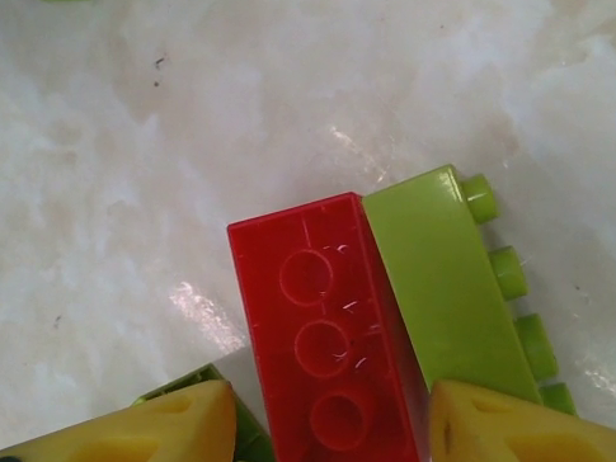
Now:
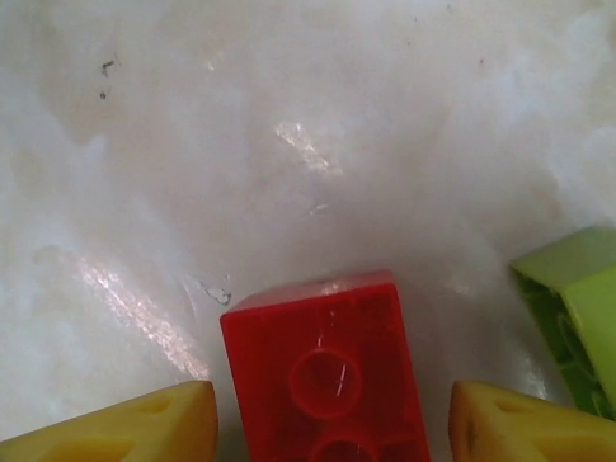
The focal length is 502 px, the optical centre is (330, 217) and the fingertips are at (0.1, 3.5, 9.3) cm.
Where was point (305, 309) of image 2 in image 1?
[290, 217]
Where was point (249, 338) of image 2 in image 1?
[250, 244]
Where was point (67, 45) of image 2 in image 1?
[132, 50]
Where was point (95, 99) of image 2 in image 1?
[151, 87]
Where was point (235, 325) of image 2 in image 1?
[239, 233]
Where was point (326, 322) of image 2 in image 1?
[306, 227]
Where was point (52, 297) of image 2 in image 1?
[120, 241]
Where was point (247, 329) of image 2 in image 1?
[247, 236]
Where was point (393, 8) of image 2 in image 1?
out of view
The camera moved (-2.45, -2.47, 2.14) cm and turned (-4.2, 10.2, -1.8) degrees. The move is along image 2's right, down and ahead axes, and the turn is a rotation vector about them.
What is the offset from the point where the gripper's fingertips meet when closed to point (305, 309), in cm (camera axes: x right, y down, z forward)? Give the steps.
In image 1: (290, 217)
Lens distortion: small
With the camera's turn undone = (290, 217) rotated by (4.2, -10.2, 1.8) degrees = (198, 177)
Shift in y = 177 - 309 = -132 px
Pixels from centre = 177 - 217 = -40 px
Depth = (focal length · move down - pixels from centre · move ahead) / shift = (502 · (-2.47) - (-40) · 2.14) / (-132) = (-1239.94 - (-85.6)) / (-132) = -1154.34 / (-132) = 8.7 cm
Right of the camera = (x - centre x) · depth / focal length = (305 - 330) · 8.7 / 502 = -0.4 cm
Down from the camera = (y - centre y) · depth / focal length = (309 - 217) · 8.7 / 502 = 1.6 cm
Offset = (right, down, depth) - fingertips = (-0.4, 1.6, 8.7) - (0.1, 3.5, 9.3) = (-0.5, -1.9, -0.6) cm
If I closed now, would that point be between the fingertips? no
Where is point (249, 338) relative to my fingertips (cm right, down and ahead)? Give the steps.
In image 1: (250, 244)
Lens distortion: small
With the camera's turn undone = (250, 244) rotated by (4.2, -10.2, 1.8) degrees = (154, 203)
Shift in y = 203 - 338 = -135 px
Pixels from centre = 203 - 217 = -14 px
Depth = (focal length · move down - pixels from centre · move ahead) / shift = (502 · (-2.47) - (-14) · 2.14) / (-135) = (-1239.94 - (-29.96)) / (-135) = -1209.98 / (-135) = 9.0 cm
Right of the camera = (x - centre x) · depth / focal length = (249 - 330) · 9.0 / 502 = -1.5 cm
Down from the camera = (y - centre y) · depth / focal length = (338 - 217) · 9.0 / 502 = 2.2 cm
Offset = (right, down, depth) - fingertips = (-1.5, 2.2, 9.0) - (0.1, 3.5, 9.3) = (-1.6, -1.3, -0.3) cm
If I closed now, would that point be between the fingertips? maybe
